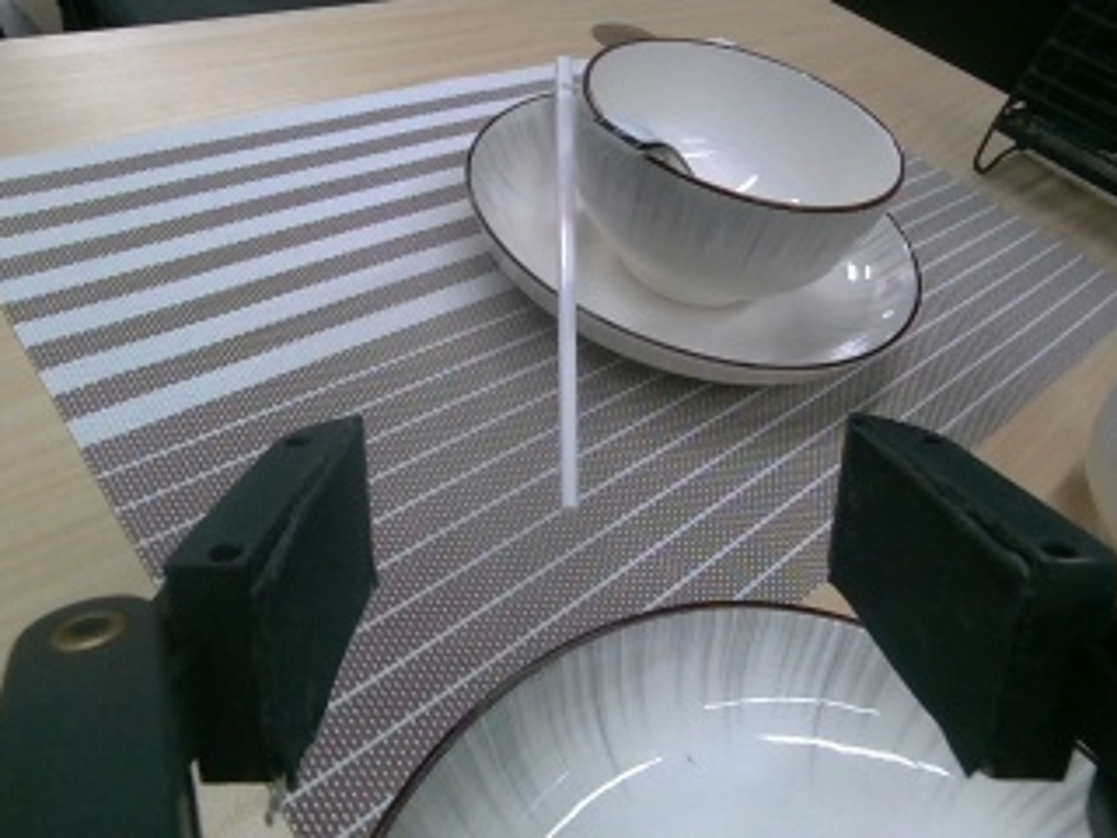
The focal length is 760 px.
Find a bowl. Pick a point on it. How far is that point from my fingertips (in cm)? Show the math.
Where the fingertips would meet: pixel (600, 462), depth: about 11.2 cm
Bowl: pixel (727, 235), depth: about 23.1 cm
Forward = object depth - fingertip depth = 23.1 - 11.2 = 11.9 cm
Right of the fingertips: about 5.0 cm
Down from the fingertips: about -6.2 cm
Total distance = sqrt(forward^2 + right^2 + down^2) = sqrt(11.9^2 + 5.0^2 + (-6.2)^2) = 14.3 cm
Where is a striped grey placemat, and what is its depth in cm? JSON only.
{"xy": [249, 288], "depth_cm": 26.4}
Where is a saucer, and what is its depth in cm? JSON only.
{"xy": [790, 340], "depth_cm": 28.6}
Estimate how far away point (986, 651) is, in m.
0.070
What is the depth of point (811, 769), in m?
0.170
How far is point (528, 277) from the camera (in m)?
0.250
